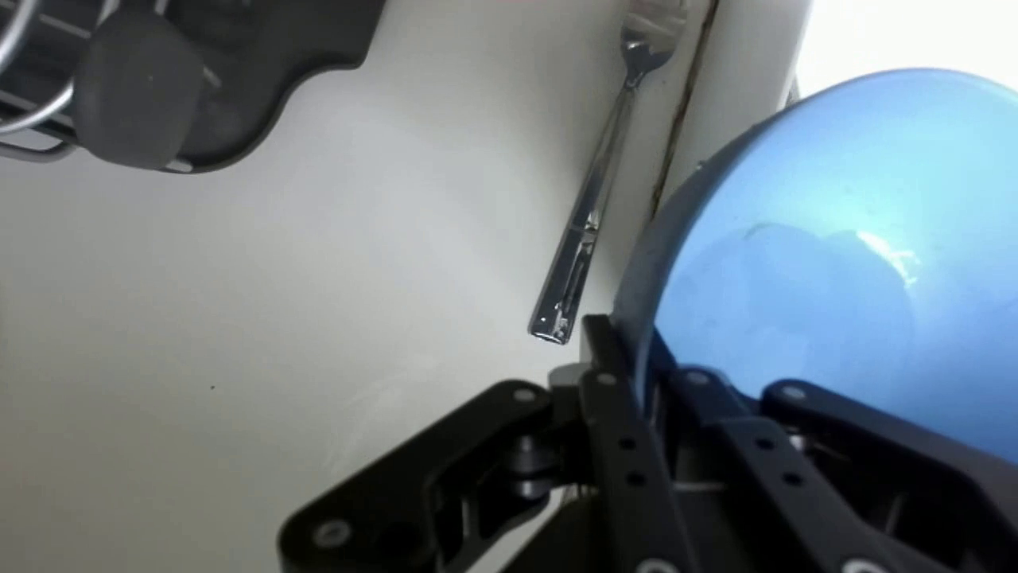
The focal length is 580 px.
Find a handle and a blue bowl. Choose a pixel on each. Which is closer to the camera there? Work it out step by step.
Handle: pixel (557, 309), depth ≈ 27.5 cm
Blue bowl: pixel (821, 271), depth ≈ 19.3 cm
Compare the depths: 19.3 < 27.5
Answer: blue bowl
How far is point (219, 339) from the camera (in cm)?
26.4
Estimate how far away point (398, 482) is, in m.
0.095
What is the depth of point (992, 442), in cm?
17.9
